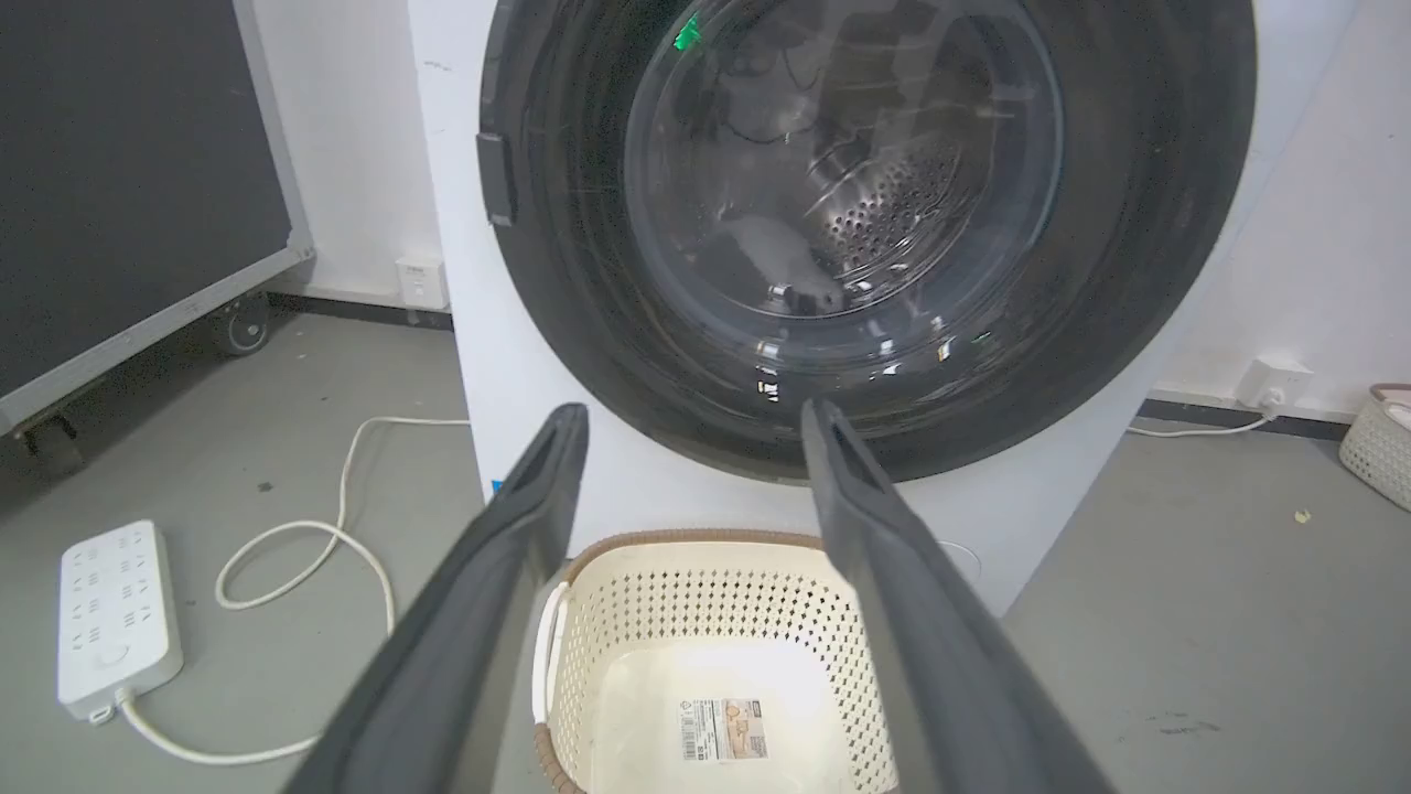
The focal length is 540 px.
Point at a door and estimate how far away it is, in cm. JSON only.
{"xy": [859, 221], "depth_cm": 44.1}
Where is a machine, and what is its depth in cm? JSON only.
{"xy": [695, 411], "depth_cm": 45.9}
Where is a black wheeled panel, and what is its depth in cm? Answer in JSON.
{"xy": [119, 165], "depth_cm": 69.9}
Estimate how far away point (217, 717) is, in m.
0.495
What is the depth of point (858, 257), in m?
0.455
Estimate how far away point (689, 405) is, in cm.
45.7
